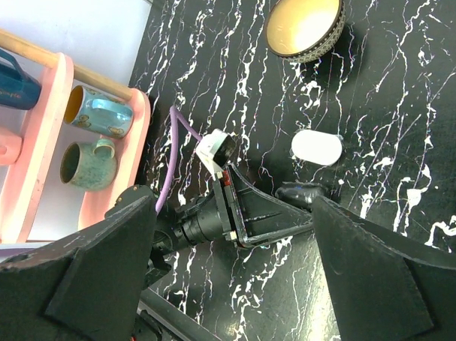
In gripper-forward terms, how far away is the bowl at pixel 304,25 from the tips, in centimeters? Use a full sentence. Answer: Counting only the direction the gripper points, the bowl at pixel 304,25 is ahead of the jaw tips by 34.2 cm.
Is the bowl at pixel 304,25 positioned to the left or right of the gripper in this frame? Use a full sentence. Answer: To line up with the bowl at pixel 304,25, the gripper must shift right.
